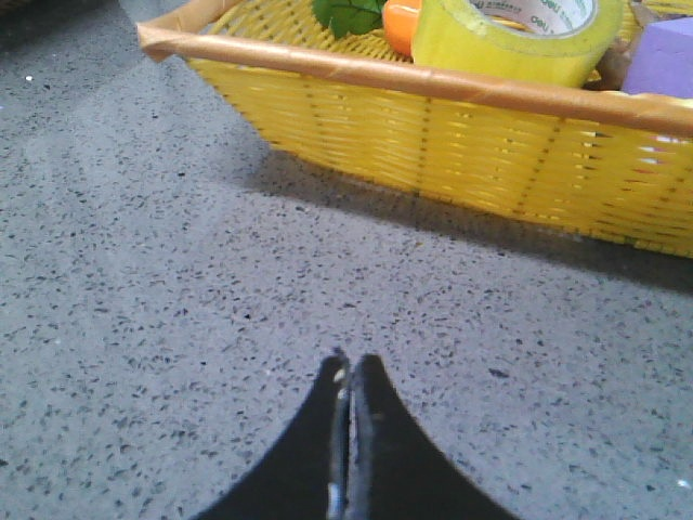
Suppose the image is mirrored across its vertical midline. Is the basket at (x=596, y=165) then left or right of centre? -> left
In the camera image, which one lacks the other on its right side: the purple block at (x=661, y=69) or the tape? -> the purple block
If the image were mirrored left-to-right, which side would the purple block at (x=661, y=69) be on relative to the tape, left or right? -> left
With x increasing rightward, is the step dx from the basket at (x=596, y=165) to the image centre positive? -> no
